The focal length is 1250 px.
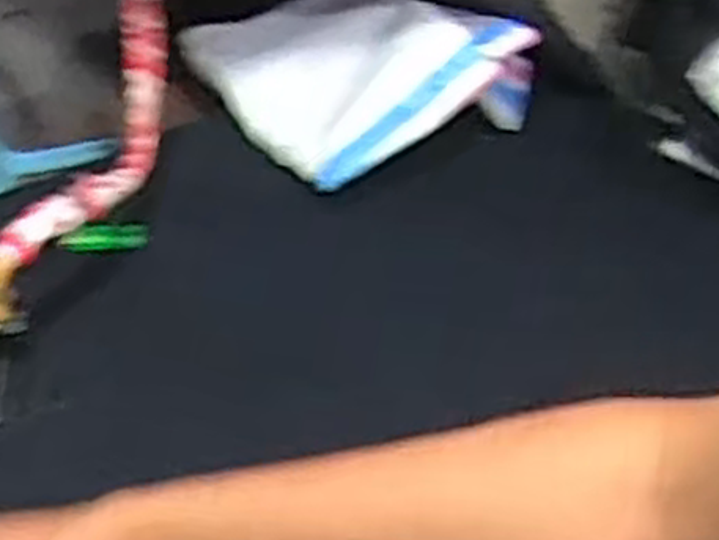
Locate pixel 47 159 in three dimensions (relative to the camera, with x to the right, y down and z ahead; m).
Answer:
(-0.318, -0.112, 1.256)

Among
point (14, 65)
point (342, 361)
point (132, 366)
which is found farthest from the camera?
point (14, 65)

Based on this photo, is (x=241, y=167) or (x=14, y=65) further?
(x=14, y=65)

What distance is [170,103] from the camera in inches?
50.02

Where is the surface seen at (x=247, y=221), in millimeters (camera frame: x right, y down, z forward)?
(-112, -49, 1242)

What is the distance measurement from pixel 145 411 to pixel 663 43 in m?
0.61

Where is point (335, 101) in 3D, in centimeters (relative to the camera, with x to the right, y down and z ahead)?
(-2.4, -16.8, 123.9)

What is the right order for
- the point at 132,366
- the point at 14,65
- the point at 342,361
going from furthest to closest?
1. the point at 14,65
2. the point at 342,361
3. the point at 132,366

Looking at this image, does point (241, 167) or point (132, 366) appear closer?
point (132, 366)

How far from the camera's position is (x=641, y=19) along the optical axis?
1230 mm

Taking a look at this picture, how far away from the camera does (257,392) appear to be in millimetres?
1139

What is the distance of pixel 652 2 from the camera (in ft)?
3.97

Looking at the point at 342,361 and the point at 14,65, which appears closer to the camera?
the point at 342,361

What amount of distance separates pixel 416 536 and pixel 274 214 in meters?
0.74

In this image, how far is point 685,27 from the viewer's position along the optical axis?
1.18 meters

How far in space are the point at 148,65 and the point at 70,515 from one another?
680mm

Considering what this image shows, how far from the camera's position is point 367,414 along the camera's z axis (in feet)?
3.89

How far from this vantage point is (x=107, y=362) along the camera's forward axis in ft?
3.50

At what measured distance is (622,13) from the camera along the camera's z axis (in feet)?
4.05

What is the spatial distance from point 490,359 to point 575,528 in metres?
0.71

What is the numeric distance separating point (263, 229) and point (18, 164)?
0.836ft

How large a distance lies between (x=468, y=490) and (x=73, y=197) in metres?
0.56

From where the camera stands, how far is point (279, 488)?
0.55 meters
